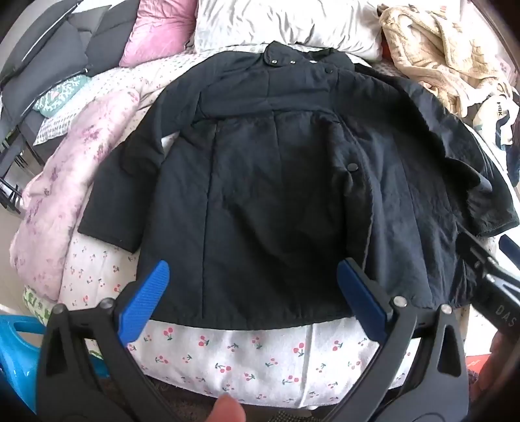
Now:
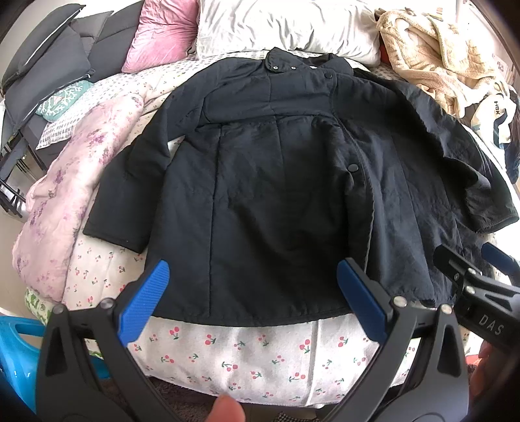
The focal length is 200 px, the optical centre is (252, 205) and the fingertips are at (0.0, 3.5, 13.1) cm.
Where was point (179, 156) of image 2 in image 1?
[173, 153]
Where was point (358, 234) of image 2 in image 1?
[356, 238]
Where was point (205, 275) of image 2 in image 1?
[199, 276]
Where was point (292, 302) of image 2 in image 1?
[287, 305]
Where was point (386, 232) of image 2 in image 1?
[385, 235]
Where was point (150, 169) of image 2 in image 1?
[144, 166]
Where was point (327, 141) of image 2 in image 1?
[327, 138]
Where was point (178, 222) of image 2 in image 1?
[172, 221]
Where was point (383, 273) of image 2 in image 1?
[380, 280]
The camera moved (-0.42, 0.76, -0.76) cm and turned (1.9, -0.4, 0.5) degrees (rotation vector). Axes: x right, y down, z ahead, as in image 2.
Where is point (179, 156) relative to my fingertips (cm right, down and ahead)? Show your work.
Match in image 1: (173, 153)
Lens distortion: small
Without the rotation = (173, 153) rotated by (-1.9, 0.4, -0.5) degrees = (175, 161)
Parallax in y = 161 - 156 = 5 px, too small to triangulate
Depth by eye: about 32.0 cm
Right of the camera: about -12.6 cm
Down from the camera: about -8.4 cm
From the fingertips = (right, down, depth) - fingertips = (-12.6, -8.4, 32.0) - (0.0, 3.5, 13.1) = (-12.6, -11.9, 18.9) cm
Between the fingers? no
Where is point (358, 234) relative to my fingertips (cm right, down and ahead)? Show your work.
Match in image 1: (356, 238)
Lens distortion: noticeable, but triangulation still works here
Without the rotation = (356, 238) rotated by (-1.9, 0.4, -0.5) degrees = (359, 244)
Parallax in y = 244 - 234 = 10 px
Pixels from centre = 244 - 205 = 39 px
Depth = (focal length * move down - pixels from centre * move ahead) / parallax = (200 * 0.76 - 39 * (-0.76)) / 10 = (152 - (-29.64)) / 10 = 181.64 / 10 = 18.2 cm
Right of the camera: about 10.8 cm
Down from the camera: about 2.9 cm
From the fingertips = (right, down, depth) - fingertips = (10.8, 2.9, 18.2) - (0.0, 3.5, 13.1) = (10.8, -0.6, 5.1) cm
Between the fingers? no
